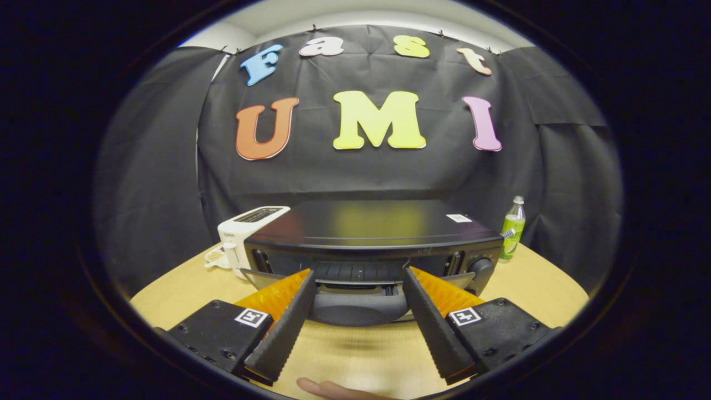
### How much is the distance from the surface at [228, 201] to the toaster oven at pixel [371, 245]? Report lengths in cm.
The estimated distance from the toaster oven at pixel [371, 245] to the surface at [228, 201] is 78.3 cm.

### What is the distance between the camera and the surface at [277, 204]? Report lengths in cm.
The range from the camera to the surface at [277, 204] is 64.1 cm.

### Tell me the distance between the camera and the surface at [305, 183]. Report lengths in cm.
The surface at [305, 183] has a depth from the camera of 62.7 cm.

